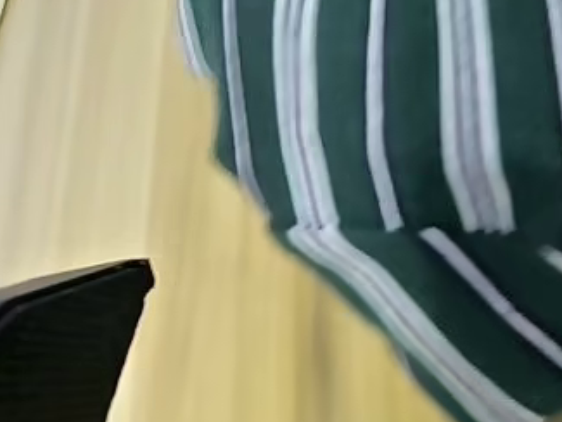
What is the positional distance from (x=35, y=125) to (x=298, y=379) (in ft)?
1.11

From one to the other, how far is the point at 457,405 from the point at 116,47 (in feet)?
0.99

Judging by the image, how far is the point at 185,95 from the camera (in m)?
0.27

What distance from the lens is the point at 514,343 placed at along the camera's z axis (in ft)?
0.40

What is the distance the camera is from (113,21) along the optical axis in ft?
1.19

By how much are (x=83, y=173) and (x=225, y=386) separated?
0.19m

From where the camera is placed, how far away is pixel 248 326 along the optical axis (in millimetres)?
202

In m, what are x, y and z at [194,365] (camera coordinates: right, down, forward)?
(-0.033, 0.062, 0.222)

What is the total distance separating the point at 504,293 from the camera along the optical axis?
124 millimetres

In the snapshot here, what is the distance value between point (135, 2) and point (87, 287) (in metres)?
0.30

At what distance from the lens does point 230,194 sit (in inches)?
8.83

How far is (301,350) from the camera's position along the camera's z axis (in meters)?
0.18

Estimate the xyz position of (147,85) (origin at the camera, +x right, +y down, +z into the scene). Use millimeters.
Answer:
(-70, -68, 305)

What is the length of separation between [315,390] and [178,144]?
144mm

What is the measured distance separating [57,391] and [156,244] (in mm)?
190

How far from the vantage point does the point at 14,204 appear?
1.416ft

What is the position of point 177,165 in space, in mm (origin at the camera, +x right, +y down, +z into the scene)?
(-48, -22, 264)

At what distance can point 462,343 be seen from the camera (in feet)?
0.43
